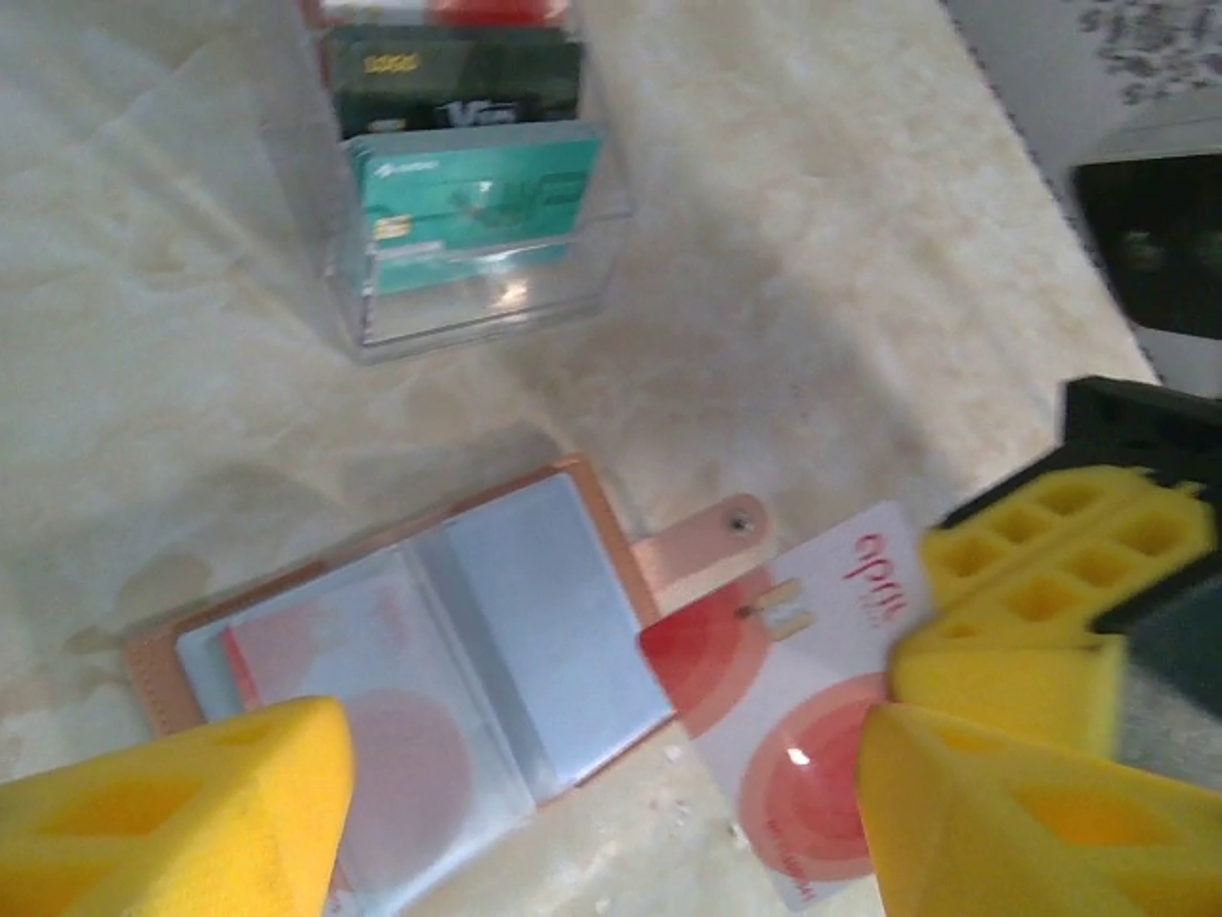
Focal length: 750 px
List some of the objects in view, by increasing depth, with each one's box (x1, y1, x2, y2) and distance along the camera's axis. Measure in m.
1. black card: [327, 27, 582, 139], 0.227 m
2. clear plastic card stand: [242, 0, 634, 361], 0.297 m

